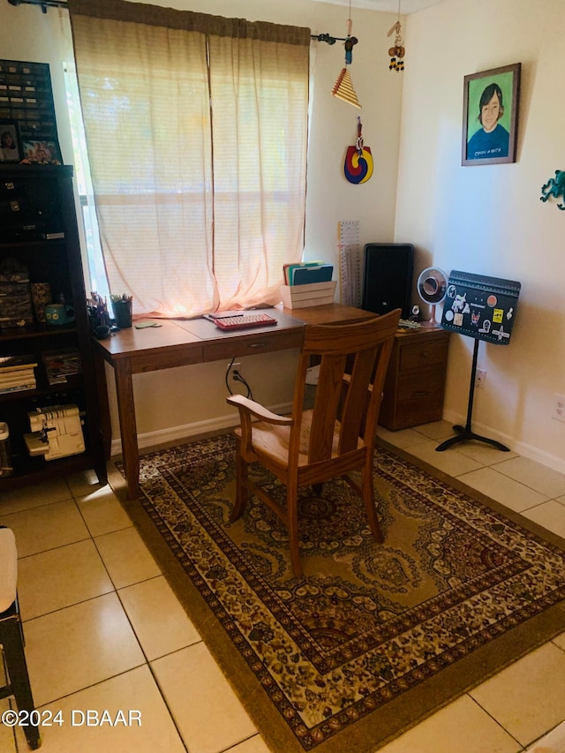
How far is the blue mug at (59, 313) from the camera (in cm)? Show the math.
Edge pixels: (44, 314), (73, 314)
Physical size ≈ 13.3 cm
Apparent size = 73 - 44 = 29 px
Focal length ≈ 540 px
Depth = focal length × physical size / apparent size = 540 × 13.3 / 29 = 247.7 cm
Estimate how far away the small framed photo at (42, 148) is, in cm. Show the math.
Edge pixels: (22, 148), (60, 151)
Physical size ≈ 16.0 cm
Apparent size = √((60 - 22)² + (151 - 148)²) = 38 px
Depth = focal length × physical size / apparent size = 540 × 16.0 / 38 = 227.4 cm
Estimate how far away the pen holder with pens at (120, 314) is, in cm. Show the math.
Edge pixels: (121, 295), (124, 329)
Physical size ≈ 17.3 cm
Apparent size = √((124 - 121)² + (329 - 295)²) = 34 px
Depth = focal length × physical size / apparent size = 540 × 17.3 / 34 = 274.8 cm
